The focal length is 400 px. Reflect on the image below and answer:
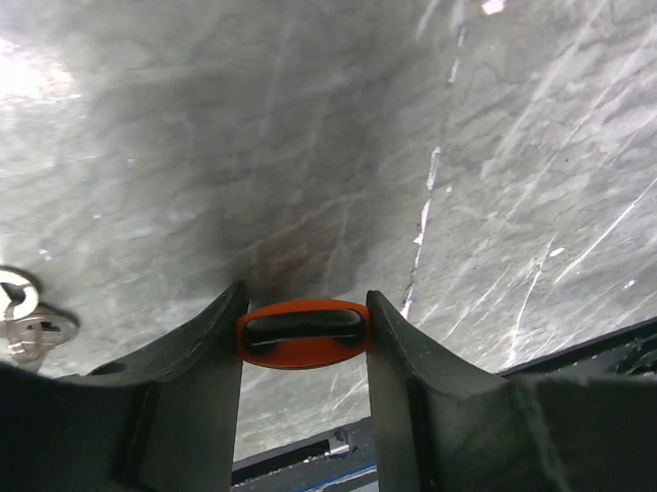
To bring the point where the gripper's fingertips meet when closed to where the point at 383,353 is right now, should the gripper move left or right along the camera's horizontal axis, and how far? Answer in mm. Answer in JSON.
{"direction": "right", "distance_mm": 20}

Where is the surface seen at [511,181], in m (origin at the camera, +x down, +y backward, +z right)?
(-0.026, -0.158, 0.073)

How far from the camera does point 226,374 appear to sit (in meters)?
0.108

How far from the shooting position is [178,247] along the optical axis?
128 mm

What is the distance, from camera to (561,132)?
0.147 meters

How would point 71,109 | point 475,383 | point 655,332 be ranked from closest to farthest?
point 475,383 < point 71,109 < point 655,332

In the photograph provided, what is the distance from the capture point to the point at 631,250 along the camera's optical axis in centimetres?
23.4

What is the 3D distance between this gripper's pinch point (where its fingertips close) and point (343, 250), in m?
0.021

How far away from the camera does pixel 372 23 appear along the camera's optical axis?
3.91 inches

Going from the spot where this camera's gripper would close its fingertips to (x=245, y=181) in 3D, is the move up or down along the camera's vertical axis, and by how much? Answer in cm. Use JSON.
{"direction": "up", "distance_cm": 3.7}

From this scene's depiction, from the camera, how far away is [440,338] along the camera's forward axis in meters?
0.233

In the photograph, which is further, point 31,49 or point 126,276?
point 126,276

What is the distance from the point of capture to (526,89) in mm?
129

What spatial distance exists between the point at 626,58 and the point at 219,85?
0.438 feet

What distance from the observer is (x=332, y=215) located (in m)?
0.140

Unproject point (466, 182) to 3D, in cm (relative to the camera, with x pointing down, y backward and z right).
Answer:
(-2.5, -15.0, 5.2)

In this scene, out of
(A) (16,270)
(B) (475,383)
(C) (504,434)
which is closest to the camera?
(C) (504,434)

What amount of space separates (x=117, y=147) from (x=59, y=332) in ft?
0.245

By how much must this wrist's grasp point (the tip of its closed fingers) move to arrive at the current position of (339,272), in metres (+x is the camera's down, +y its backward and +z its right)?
(-0.008, -0.013, 0.011)

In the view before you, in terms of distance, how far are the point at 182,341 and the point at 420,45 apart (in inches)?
3.82

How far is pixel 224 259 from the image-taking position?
138 mm

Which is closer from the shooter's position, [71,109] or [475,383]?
[475,383]

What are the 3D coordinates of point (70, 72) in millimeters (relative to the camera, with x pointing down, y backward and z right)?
(-38, -86, -56)

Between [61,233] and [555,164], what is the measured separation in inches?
6.88

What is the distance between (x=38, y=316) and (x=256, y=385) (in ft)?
0.349

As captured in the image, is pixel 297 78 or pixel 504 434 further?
pixel 297 78

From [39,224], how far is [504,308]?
0.224 m
